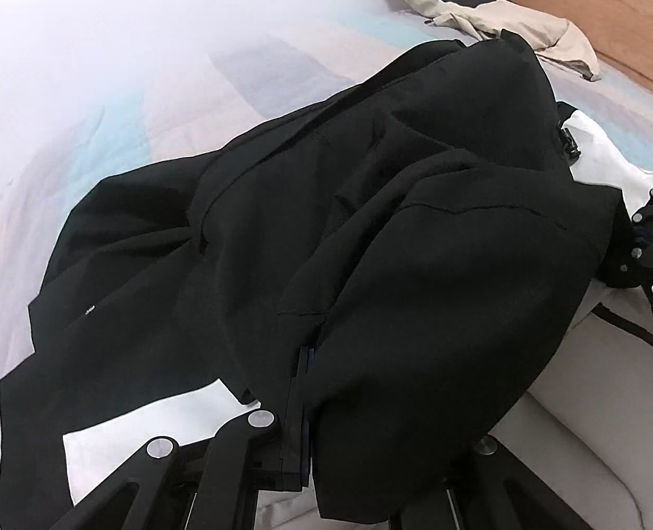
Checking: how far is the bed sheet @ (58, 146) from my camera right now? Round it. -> 44 centimetres
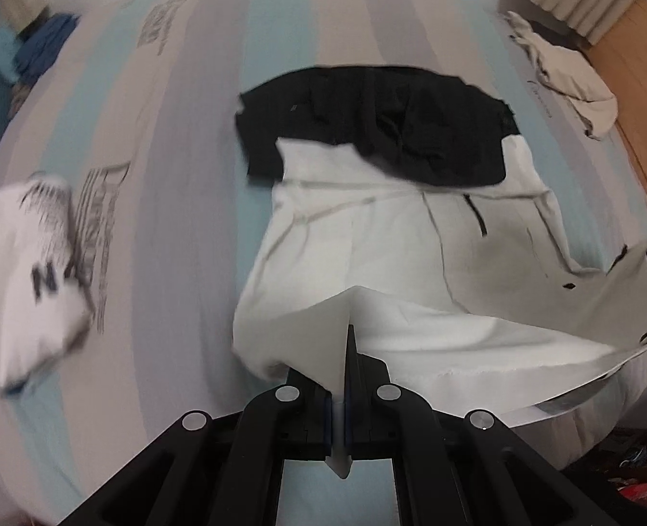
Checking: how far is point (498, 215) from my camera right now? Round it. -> 40 centimetres
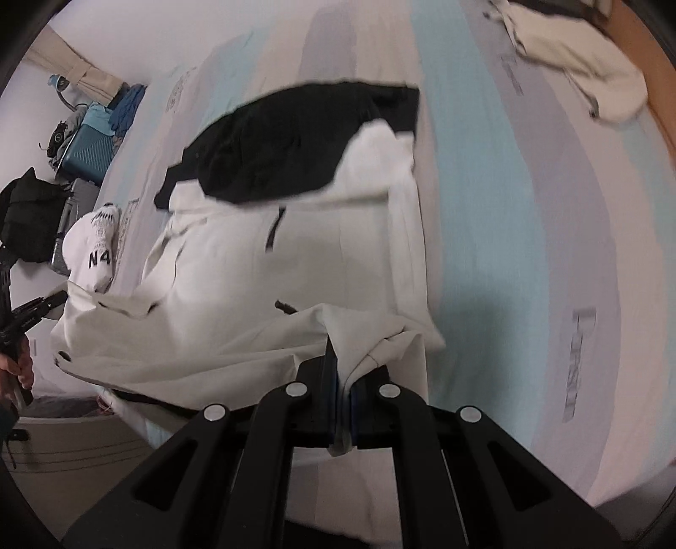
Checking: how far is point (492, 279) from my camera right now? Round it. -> 26 centimetres
